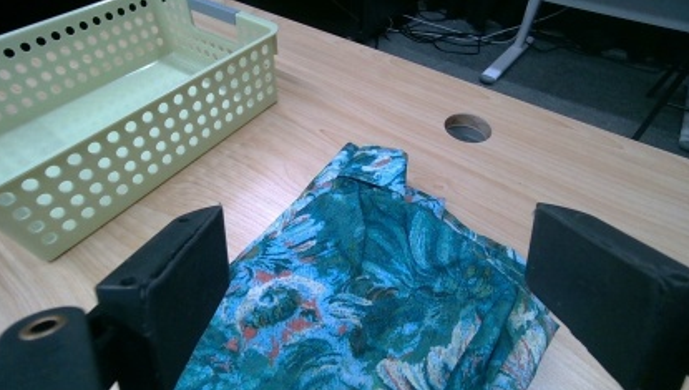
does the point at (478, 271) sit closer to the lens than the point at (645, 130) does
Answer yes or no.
Yes
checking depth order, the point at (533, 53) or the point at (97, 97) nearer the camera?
The point at (97, 97)
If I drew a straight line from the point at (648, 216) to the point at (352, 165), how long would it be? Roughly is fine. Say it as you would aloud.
Twenty-seven centimetres
